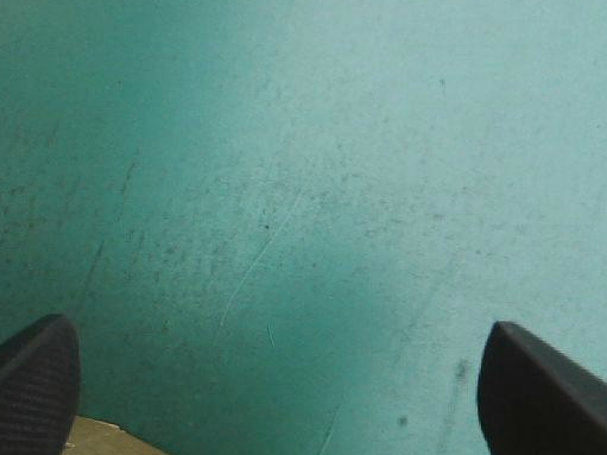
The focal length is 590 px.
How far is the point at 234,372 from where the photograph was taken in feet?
0.986

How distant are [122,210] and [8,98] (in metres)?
0.090

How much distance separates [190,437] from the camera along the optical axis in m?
0.299

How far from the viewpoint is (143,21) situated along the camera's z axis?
0.315 meters

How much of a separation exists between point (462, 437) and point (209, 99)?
0.213 meters

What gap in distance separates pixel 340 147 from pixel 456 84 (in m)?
0.068

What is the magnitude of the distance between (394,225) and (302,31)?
11.4cm

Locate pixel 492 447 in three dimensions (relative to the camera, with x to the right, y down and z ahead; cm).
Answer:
(3.7, 4.3, 12.0)

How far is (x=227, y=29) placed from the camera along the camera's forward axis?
0.313 meters

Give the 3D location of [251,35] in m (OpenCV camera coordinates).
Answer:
(-0.028, -0.104, 0.313)

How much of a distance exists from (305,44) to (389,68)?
1.81 inches

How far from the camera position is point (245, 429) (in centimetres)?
29.9

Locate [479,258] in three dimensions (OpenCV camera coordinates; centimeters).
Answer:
(8.8, 1.5, 30.1)

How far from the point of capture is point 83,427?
0.952 ft

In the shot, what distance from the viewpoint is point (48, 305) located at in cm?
30.5

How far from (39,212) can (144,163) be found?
0.202 feet

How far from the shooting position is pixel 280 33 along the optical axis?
1.024 ft

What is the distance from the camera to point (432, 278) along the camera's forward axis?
0.986 feet
